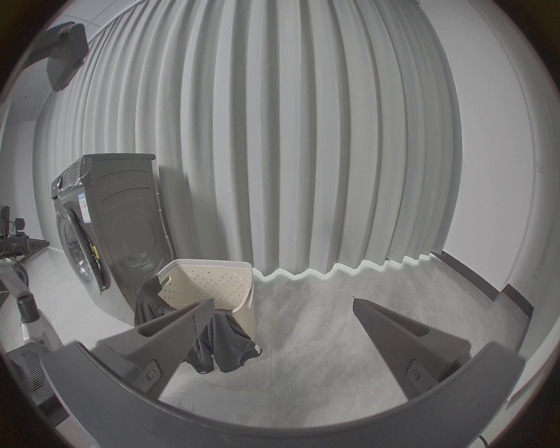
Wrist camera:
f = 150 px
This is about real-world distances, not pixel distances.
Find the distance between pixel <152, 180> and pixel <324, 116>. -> 98.4 centimeters
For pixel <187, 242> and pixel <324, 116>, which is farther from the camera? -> Pixel <187, 242>
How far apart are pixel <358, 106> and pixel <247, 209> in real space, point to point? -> 91.4 centimeters
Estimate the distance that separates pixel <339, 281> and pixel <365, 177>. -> 69.2 centimeters
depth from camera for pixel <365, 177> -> 81.6 centimeters
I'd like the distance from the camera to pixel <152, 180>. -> 62.7 centimeters
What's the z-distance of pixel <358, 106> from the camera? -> 69.5 centimeters
